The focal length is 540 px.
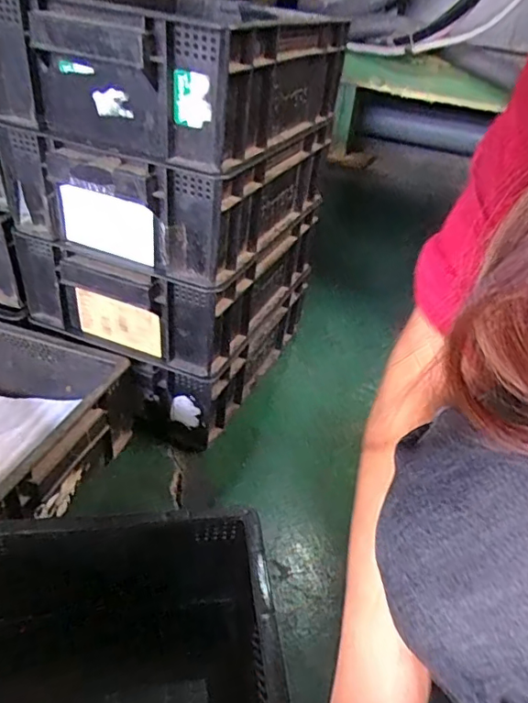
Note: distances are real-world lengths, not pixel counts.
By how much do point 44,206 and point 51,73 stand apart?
0.415 feet

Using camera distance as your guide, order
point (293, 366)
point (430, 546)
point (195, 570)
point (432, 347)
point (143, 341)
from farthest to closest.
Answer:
point (293, 366)
point (143, 341)
point (195, 570)
point (432, 347)
point (430, 546)

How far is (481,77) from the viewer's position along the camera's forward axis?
1657 mm

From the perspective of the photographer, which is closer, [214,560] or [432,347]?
[432,347]

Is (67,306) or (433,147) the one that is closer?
(67,306)

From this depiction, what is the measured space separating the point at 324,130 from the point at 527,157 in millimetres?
532

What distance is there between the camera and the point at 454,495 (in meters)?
0.174

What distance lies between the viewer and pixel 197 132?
46.0 centimetres

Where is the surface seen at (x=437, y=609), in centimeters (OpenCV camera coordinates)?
(5.5, 8.2, 16.9)

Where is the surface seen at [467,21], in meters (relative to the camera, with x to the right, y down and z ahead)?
(0.463, -0.747, 1.237)

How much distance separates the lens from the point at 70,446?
511mm

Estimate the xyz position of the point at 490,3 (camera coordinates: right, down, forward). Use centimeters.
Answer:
(50.8, -77.8, 121.8)

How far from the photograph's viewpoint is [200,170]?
1.534 ft

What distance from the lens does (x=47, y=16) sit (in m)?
0.445

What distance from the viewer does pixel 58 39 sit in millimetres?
449

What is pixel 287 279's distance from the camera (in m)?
0.760

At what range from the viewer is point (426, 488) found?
0.610 feet

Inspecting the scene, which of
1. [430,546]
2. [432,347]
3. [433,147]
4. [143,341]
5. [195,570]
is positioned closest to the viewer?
[430,546]

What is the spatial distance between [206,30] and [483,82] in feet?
5.133

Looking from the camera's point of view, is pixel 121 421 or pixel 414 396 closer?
pixel 414 396

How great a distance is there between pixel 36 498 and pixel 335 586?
0.946ft

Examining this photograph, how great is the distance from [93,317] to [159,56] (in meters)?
0.286

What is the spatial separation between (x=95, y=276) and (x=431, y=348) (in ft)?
1.270
